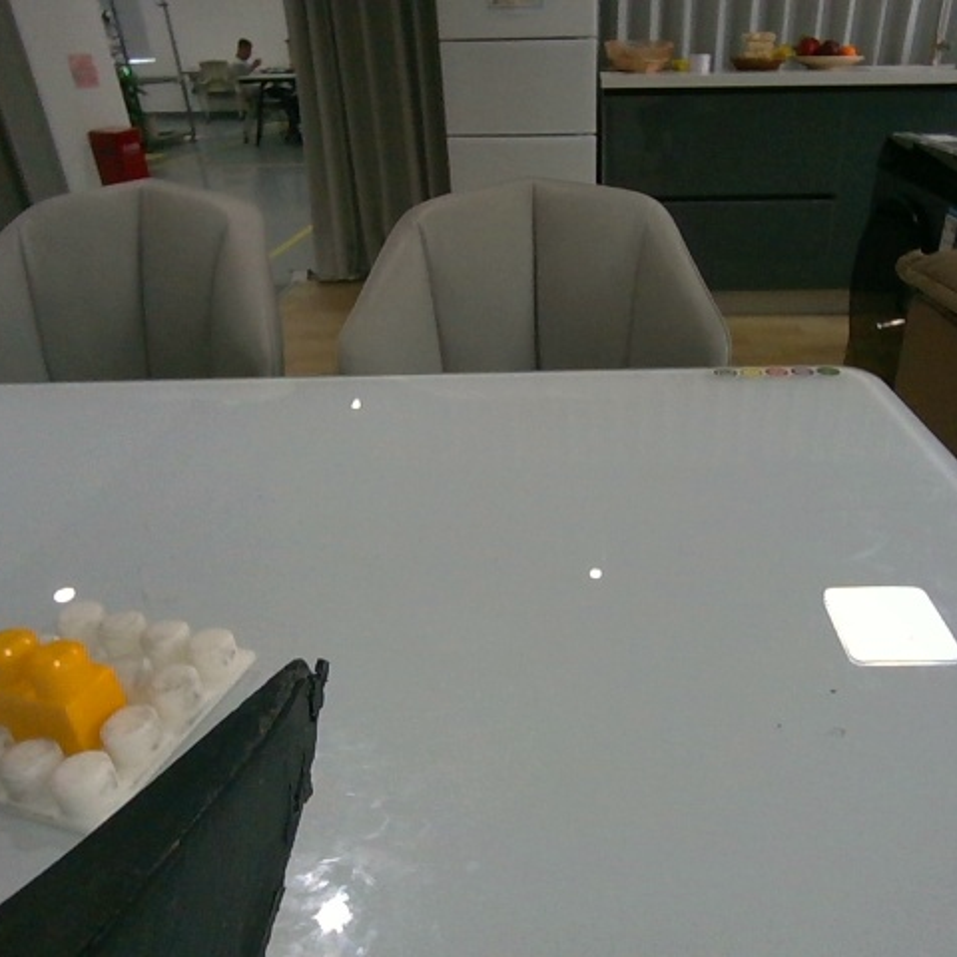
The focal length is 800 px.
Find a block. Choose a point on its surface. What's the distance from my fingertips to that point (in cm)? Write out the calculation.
Where the fingertips would meet: pixel (609, 666), depth ≈ 10.0 cm
Block: pixel (46, 684), depth ≈ 37.9 cm
Forward = object depth - fingertip depth = 37.9 - 10.0 = 27.9 cm
Right of the fingertips ≈ -24.9 cm
Down from the fingertips ≈ 7.2 cm
Distance = sqrt(forward^2 + right^2 + down^2) = sqrt(27.9^2 + (-24.9)^2 + 7.2^2) = 38.1 cm
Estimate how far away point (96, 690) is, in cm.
39.7
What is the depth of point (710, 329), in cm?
94.8
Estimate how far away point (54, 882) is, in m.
0.065
